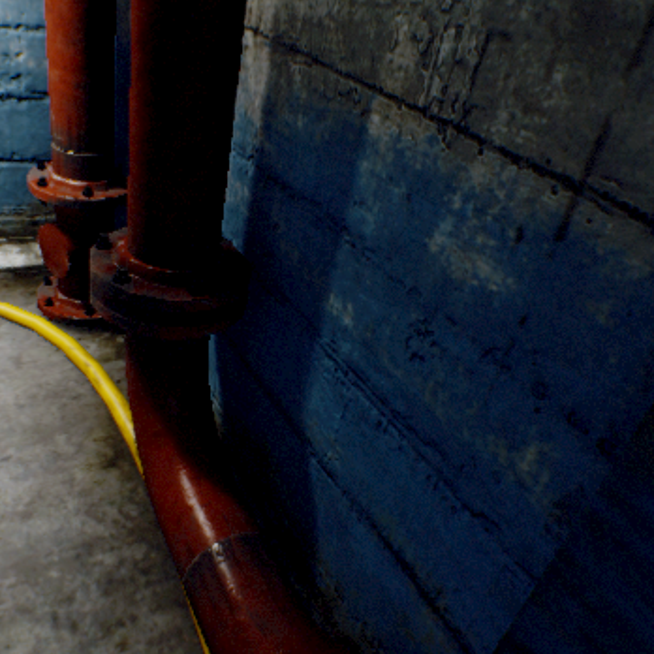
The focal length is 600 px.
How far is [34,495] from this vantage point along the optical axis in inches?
83.9

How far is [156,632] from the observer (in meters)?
1.82

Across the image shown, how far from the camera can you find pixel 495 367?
1136 mm

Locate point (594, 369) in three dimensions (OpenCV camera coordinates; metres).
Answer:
(0.42, 0.07, 0.97)

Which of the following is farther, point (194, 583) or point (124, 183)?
point (124, 183)

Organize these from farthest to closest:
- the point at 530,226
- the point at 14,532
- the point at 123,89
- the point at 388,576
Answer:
the point at 123,89 → the point at 14,532 → the point at 388,576 → the point at 530,226

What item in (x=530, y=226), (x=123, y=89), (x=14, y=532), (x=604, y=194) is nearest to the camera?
(x=604, y=194)

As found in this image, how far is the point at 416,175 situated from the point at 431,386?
437 mm

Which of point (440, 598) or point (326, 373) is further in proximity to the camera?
point (326, 373)

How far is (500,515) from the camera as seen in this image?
1178 mm

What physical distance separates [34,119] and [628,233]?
10.1ft

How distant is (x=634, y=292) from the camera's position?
2.96ft

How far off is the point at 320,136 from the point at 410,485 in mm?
868

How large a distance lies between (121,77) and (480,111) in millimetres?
2205

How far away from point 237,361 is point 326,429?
0.56 metres

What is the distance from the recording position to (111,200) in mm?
2686

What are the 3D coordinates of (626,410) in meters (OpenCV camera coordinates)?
(0.45, 0.13, 0.94)

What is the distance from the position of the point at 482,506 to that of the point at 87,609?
1.33 m

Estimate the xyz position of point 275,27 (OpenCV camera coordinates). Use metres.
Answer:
(-0.14, -0.79, 1.59)

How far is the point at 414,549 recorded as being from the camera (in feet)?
4.65

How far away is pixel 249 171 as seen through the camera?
6.01 ft

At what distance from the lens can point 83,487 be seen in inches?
86.9

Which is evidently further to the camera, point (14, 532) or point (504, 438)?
point (14, 532)
